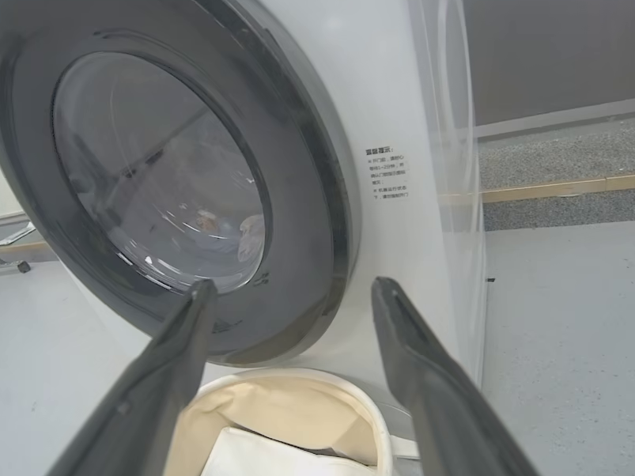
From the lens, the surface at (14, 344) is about 125.0 cm away.
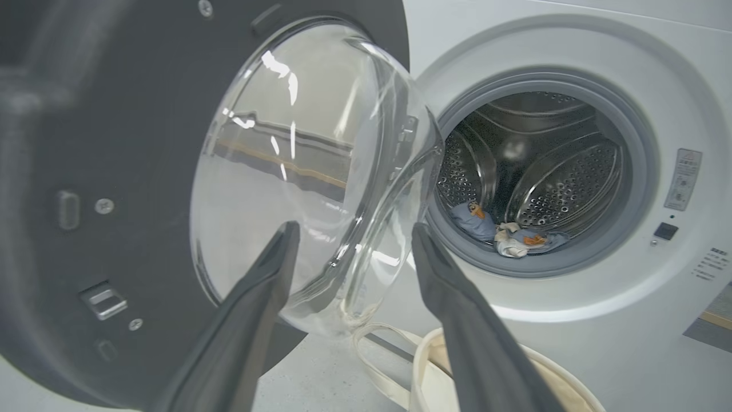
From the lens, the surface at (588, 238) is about 43.7 cm away.
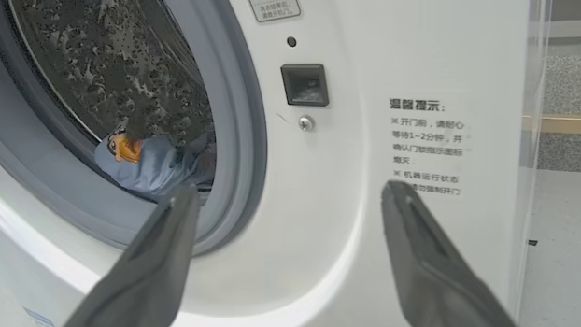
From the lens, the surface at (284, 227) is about 29.8 cm away.
